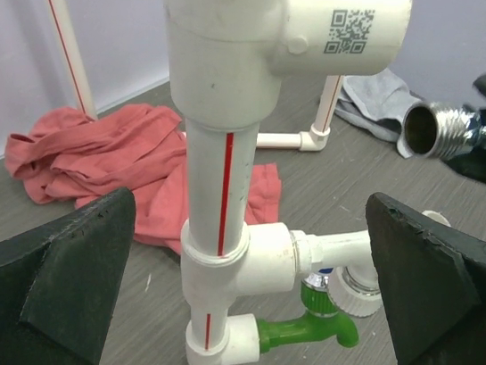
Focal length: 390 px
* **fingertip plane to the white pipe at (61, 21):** 35 centimetres.
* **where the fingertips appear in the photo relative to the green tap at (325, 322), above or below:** Above.
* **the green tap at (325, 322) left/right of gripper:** Right.
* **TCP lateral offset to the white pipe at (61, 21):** Left: 24 centimetres.
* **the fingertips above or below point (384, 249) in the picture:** Above.
